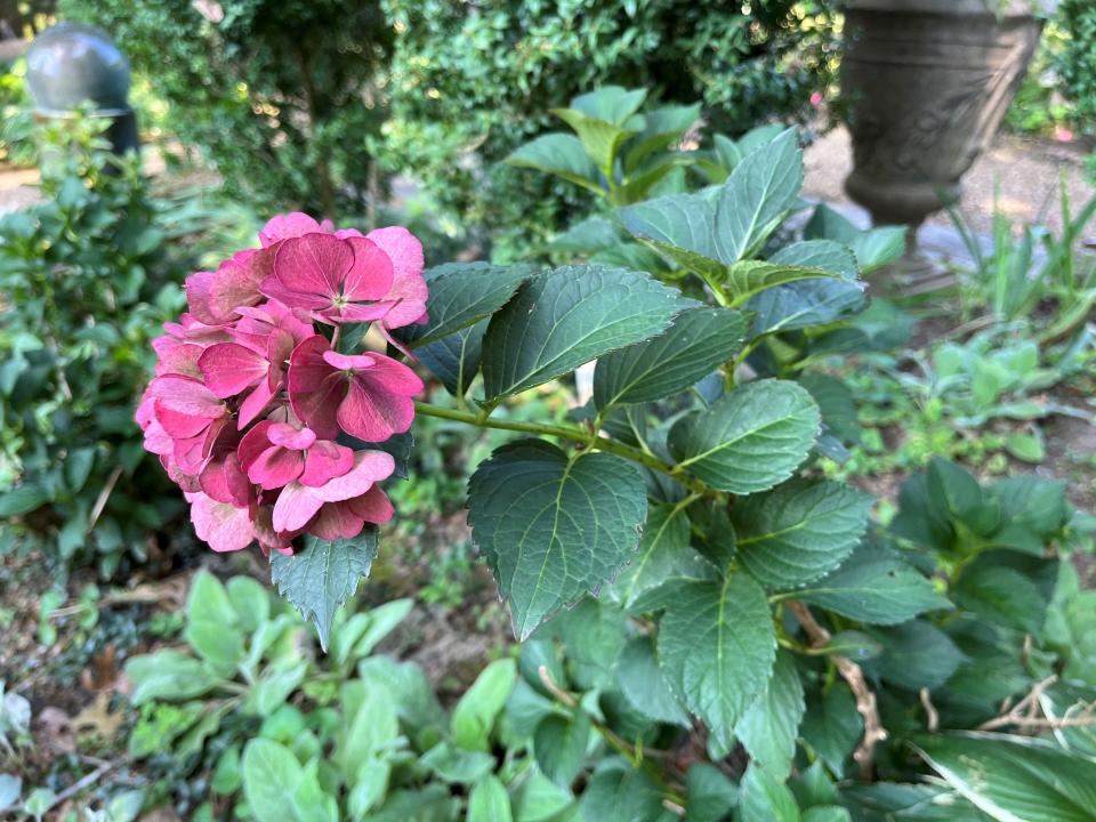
Find the real distance, not the image one, between the twig on ground at [854, 686] and the pink petal at [403, 274]. In millimetres, please. A rough figure will do. Don't use digits.
=> three hundred eighty-five millimetres
Tell me if the hydrangea floret would slide into a 200 millimetres opening without touching the sides.
=> yes
Jaw opening for the hydrangea stem at [567, 434] in millimetres? A rough figure will do. Don't use digits.
=> five millimetres
how far away is the green leaf at [572, 324] from the camera in this shot
In millimetres, please. A rough figure will do. Don't use digits.
=> three hundred seventy-six millimetres
What would you say the width of the twig on ground at [854, 686] is in millimetres? A rough figure will do. Don't use digits.
=> eleven millimetres
Need the farther of the twig on ground at [854, 686] and the hydrangea floret from the camera.
=> the twig on ground
Need depth of the pink petal at [403, 274] from the camera. In millimetres, please. A rough figure will do. Don't use digits.
=> three hundred fifty-two millimetres
